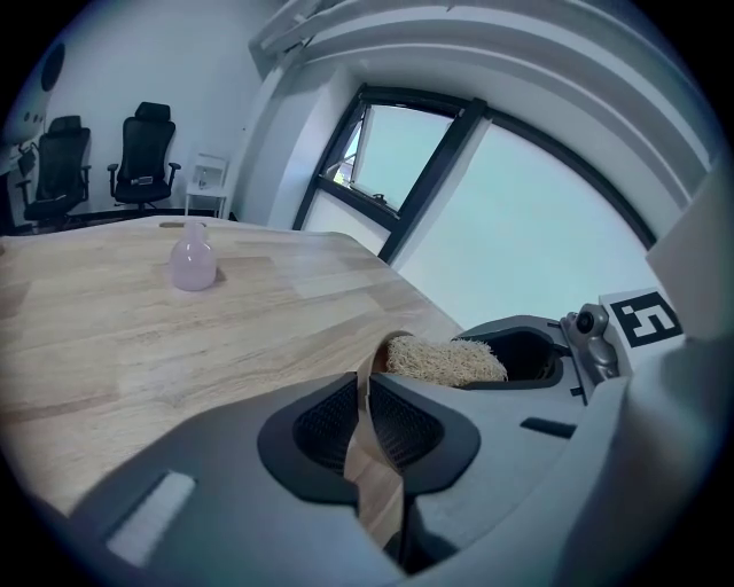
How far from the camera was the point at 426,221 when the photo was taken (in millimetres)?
952

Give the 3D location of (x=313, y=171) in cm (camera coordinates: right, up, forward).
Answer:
(-42.3, 98.9, 125.2)

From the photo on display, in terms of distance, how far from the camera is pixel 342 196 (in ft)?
3.90

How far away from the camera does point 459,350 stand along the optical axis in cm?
12.2

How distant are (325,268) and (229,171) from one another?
191.0cm

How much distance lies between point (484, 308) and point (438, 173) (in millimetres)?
771

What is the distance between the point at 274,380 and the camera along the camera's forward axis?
0.18 m

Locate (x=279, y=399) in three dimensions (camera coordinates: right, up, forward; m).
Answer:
(-0.038, -0.050, 0.066)

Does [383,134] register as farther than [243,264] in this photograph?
Yes

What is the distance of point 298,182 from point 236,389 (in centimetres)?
152.4

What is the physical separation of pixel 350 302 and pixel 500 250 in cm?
84.7

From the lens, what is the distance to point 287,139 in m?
1.04

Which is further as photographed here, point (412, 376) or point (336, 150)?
point (336, 150)

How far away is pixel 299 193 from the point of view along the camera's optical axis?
4.311 ft

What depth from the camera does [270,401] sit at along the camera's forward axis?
6.3cm

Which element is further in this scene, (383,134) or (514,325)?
(383,134)

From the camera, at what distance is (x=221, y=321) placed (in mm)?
198
